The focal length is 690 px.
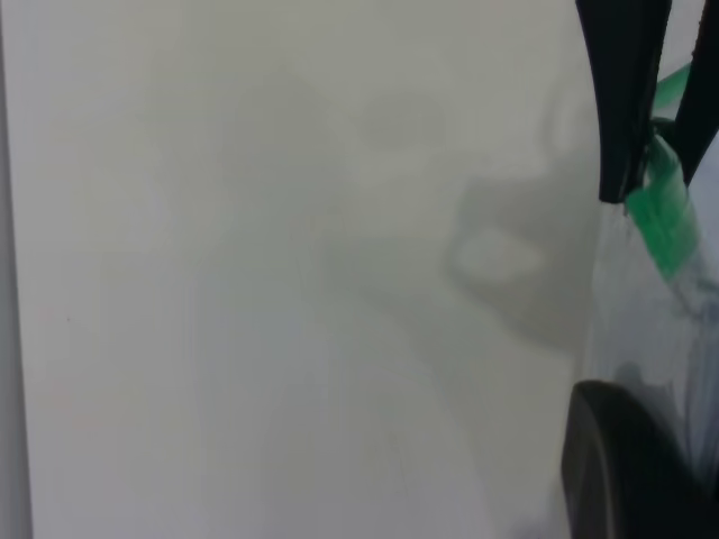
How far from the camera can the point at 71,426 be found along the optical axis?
0.346 m

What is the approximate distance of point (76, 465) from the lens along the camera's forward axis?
33.8 cm

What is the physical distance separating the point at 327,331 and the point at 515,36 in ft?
0.611

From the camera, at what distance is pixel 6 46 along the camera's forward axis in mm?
443

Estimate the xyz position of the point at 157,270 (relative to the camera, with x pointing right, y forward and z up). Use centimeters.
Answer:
(-11.0, 36.3, 0.4)

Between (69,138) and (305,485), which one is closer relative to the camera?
(305,485)

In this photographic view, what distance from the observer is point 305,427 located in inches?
12.45

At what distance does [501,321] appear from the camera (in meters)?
0.315

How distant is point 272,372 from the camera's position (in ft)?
1.080

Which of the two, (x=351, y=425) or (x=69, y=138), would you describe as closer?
(x=351, y=425)

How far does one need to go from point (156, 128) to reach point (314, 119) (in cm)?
9.3

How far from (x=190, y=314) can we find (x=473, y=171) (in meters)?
0.160

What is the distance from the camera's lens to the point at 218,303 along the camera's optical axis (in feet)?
1.143

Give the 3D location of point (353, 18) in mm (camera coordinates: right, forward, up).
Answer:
(-8, 394, 148)

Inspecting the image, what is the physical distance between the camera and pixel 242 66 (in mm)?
395

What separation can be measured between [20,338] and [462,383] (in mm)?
236

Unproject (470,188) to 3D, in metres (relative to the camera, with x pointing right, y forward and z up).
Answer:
(0.050, 0.336, 0.044)

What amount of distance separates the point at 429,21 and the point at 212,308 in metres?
0.197

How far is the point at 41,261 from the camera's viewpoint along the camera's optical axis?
382 millimetres

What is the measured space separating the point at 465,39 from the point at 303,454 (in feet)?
0.757
